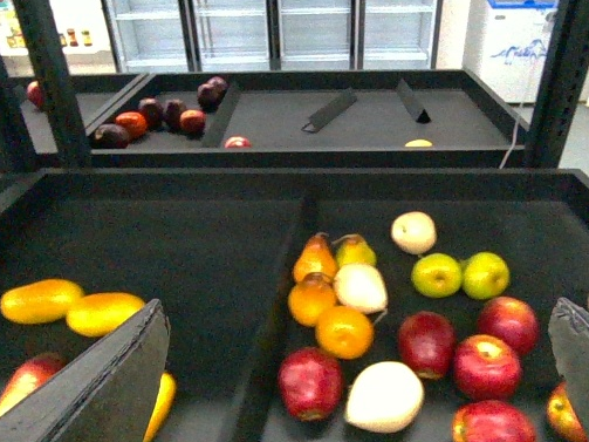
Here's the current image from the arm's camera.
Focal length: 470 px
does the camera sit more than 70 cm from pixel column 559, row 150
Yes or no? yes
does the camera sit more than 6 cm from pixel column 586, row 359
Yes or no? yes
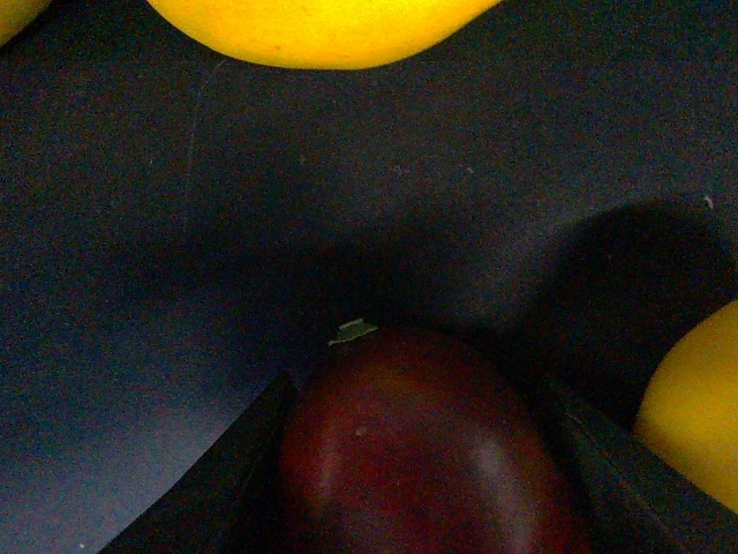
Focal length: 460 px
does the camera sit more than 10 cm from the yellow-orange oblong mango seen at column 691, row 416
Yes or no? no
does the camera sit more than 6 cm from pixel column 612, row 449
Yes or no? yes
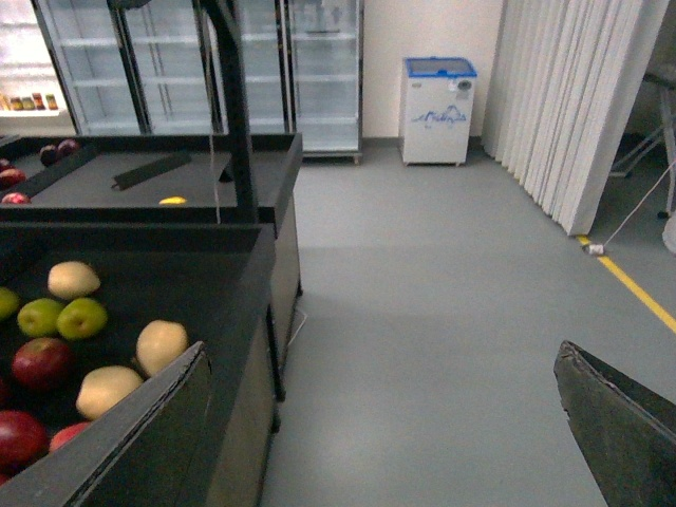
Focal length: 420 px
does the camera sit more than 100 cm from pixel column 68, row 348
Yes or no? no
does the camera sit more than 18 cm from pixel column 638, row 470
Yes or no? no
